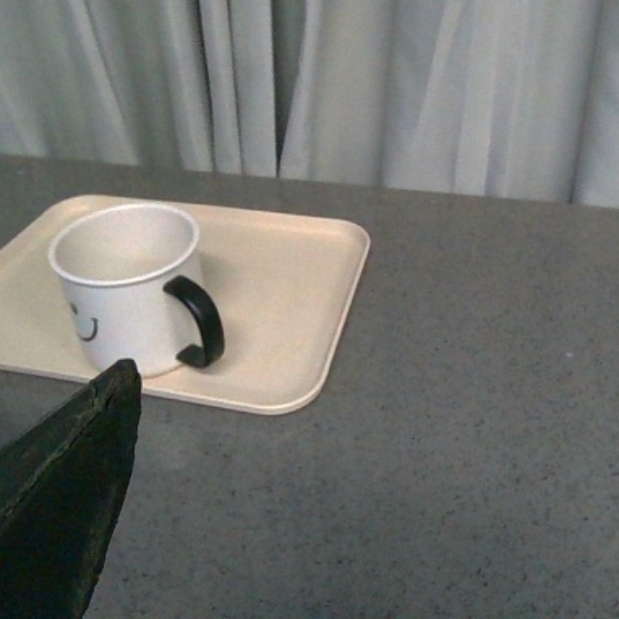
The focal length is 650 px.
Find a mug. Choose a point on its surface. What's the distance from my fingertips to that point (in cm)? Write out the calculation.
Where the fingertips would meet: pixel (406, 382), depth: about 10.0 cm
Mug: pixel (125, 261), depth: about 45.4 cm
Ahead = object depth - fingertip depth = 45.4 - 10.0 = 35.4 cm
Right of the fingertips: about -17.0 cm
Down from the fingertips: about -0.6 cm
Distance = sqrt(ahead^2 + right^2 + down^2) = sqrt(35.4^2 + (-17.0)^2 + (-0.6)^2) = 39.3 cm
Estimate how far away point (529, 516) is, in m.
0.345
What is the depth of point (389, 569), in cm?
32.0
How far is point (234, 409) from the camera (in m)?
0.408
